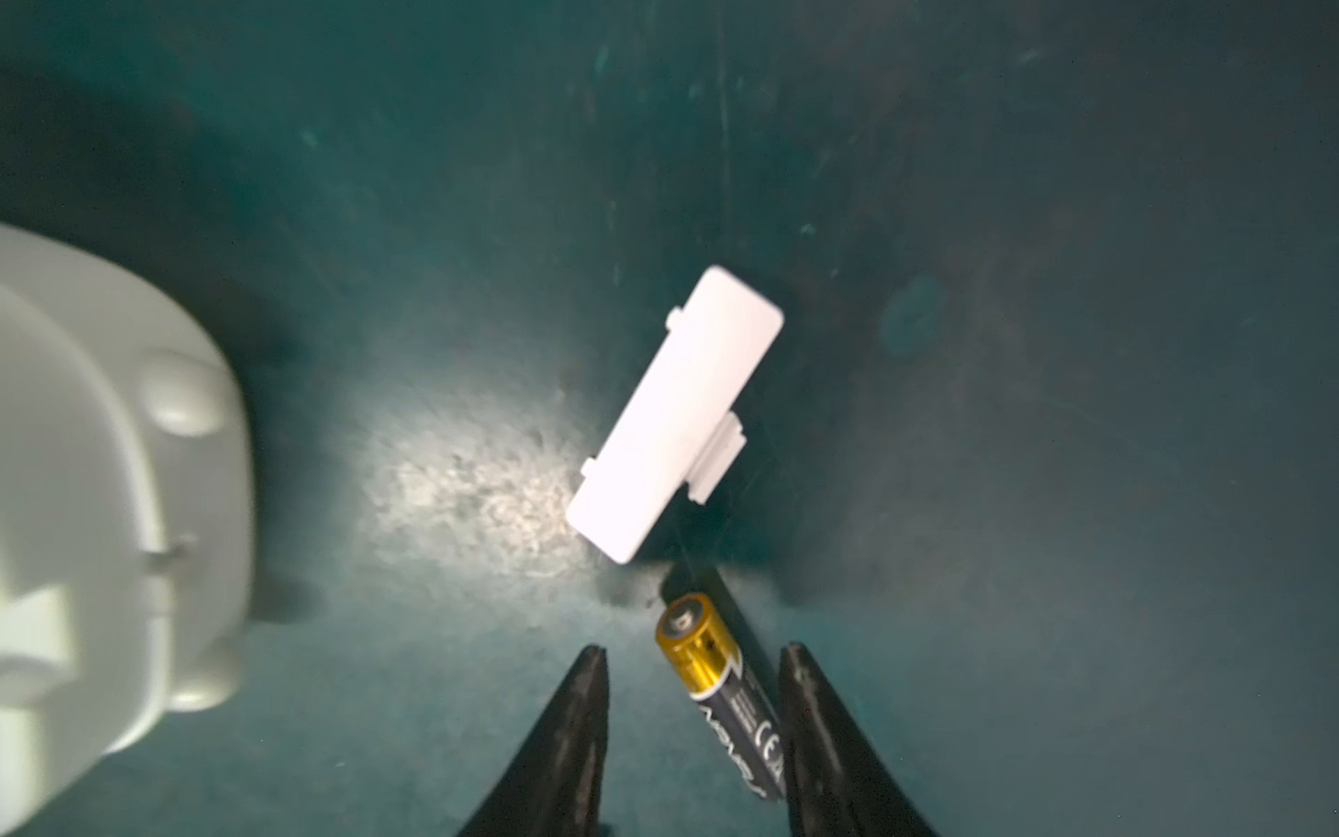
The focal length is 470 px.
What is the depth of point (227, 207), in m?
0.087
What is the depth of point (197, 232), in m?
0.088
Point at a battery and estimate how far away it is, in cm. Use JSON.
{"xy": [694, 640], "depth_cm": 9.8}
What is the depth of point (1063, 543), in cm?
10.9
